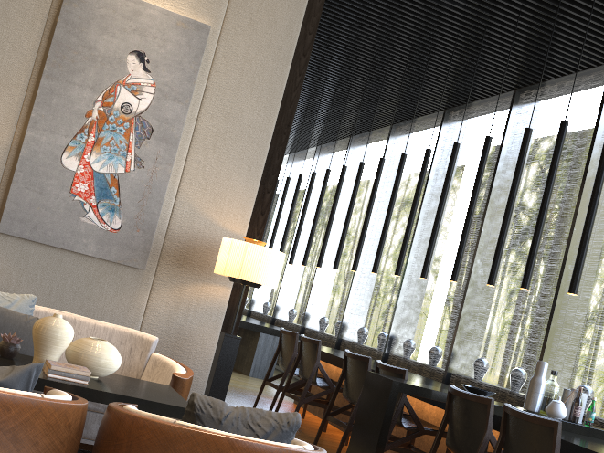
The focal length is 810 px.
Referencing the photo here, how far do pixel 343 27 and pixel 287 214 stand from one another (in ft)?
23.2

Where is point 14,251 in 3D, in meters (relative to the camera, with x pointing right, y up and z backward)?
(-1.60, -0.14, -4.49)

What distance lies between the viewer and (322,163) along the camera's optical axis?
46.7ft

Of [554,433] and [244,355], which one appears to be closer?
[554,433]

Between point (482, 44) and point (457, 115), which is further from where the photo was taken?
point (457, 115)

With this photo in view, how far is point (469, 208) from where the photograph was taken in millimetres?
6782

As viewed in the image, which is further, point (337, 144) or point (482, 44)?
point (337, 144)

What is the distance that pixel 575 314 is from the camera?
7.08 metres

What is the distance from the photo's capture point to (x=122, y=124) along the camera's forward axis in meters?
4.67

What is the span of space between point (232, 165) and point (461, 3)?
3.18m

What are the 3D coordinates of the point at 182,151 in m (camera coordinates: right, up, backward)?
(-0.71, 0.45, -4.83)

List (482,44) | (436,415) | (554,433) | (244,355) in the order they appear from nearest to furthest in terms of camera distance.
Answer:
(554,433), (436,415), (482,44), (244,355)

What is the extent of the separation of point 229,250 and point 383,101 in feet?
21.5

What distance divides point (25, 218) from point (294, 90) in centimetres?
179

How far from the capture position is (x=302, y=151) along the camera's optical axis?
15240 mm

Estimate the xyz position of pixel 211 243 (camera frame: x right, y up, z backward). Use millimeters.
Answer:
(-546, -103, -4878)

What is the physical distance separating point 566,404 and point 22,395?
4201 mm

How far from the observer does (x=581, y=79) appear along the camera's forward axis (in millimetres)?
7973

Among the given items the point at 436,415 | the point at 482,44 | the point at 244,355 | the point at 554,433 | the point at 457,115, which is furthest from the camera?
the point at 244,355

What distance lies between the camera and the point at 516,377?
7.66 m

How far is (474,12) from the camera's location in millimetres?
7192

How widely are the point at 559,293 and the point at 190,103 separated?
4065 mm

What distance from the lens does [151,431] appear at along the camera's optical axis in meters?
2.48
